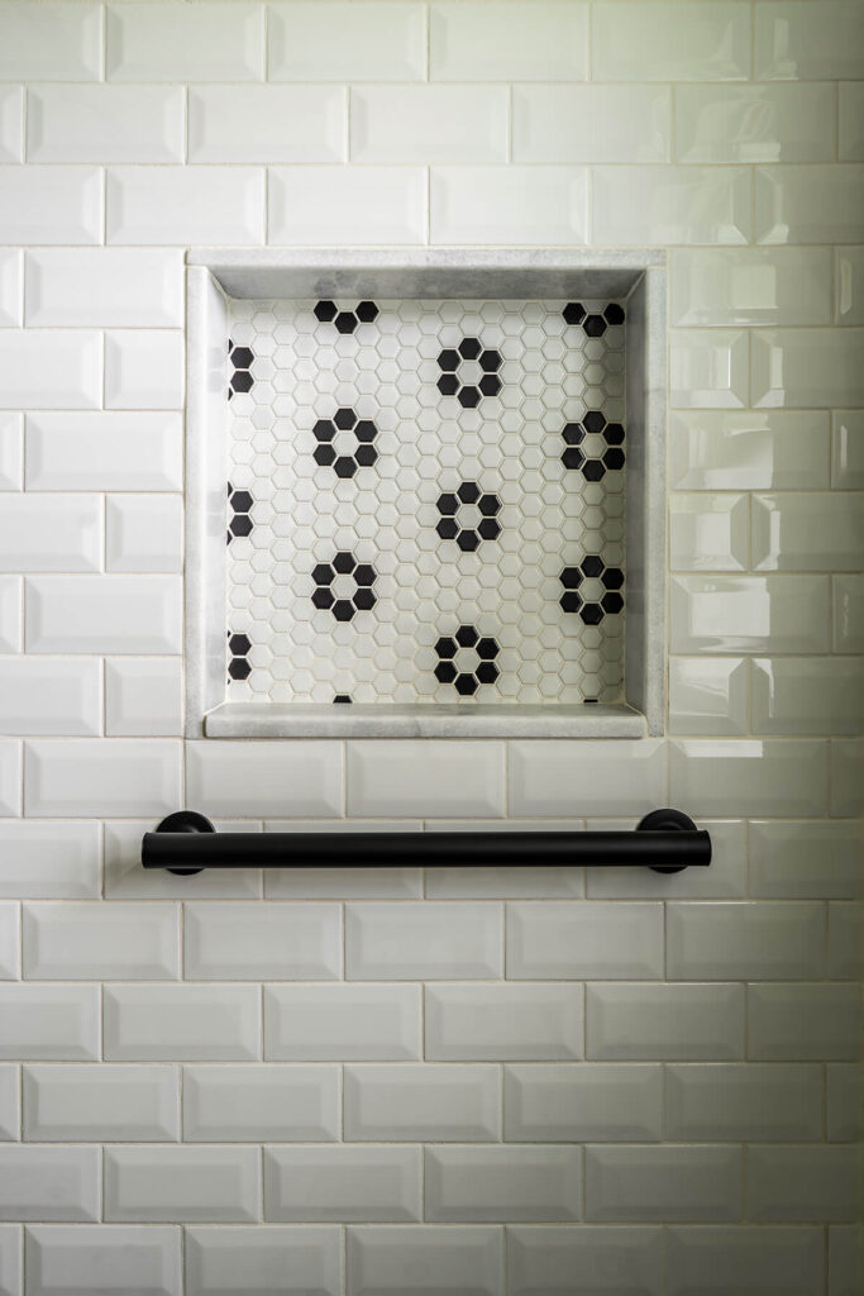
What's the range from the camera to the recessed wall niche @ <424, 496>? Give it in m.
1.105
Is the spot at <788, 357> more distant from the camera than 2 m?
no
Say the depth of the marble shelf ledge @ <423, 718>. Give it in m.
1.029
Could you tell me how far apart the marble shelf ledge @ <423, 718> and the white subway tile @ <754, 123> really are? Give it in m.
0.633
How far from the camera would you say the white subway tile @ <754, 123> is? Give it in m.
1.015
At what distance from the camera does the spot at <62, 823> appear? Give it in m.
1.034
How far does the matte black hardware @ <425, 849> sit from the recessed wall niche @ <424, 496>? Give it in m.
0.355
